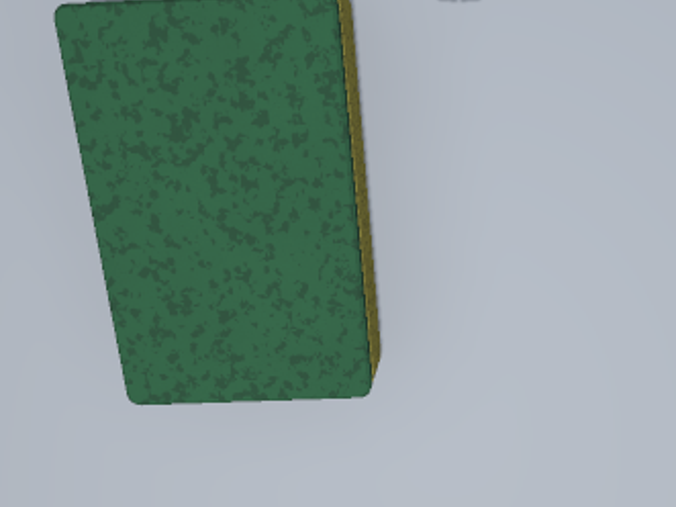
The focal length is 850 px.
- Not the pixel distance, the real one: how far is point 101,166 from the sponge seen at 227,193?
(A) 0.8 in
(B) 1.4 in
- (B) 1.4 in
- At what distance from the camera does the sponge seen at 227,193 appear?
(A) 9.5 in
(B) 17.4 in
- (A) 9.5 in
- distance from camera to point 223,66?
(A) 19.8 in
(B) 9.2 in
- (B) 9.2 in
